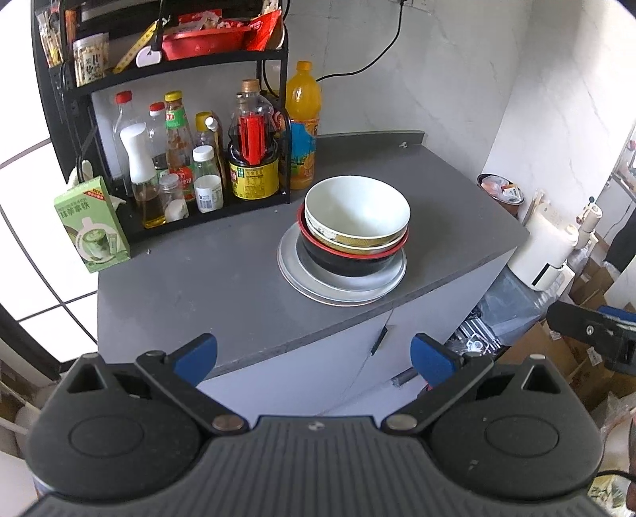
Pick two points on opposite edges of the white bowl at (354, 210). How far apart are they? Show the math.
Physical span: about 15.4 cm
Opposite edges: (305, 206), (410, 215)
Apparent span = sqrt((410 - 305)^2 + (215 - 206)^2) = 105 px
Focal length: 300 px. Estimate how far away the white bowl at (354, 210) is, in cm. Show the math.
Distance from the camera = focal length * physical span / apparent span = 300 * 15.4 / 105 = 44.0 cm
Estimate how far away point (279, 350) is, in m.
0.416
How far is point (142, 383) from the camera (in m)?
0.077
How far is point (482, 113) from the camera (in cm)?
98.7
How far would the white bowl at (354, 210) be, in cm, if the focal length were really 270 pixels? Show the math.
Distance from the camera = focal length * physical span / apparent span = 270 * 15.4 / 105 = 39.6 cm
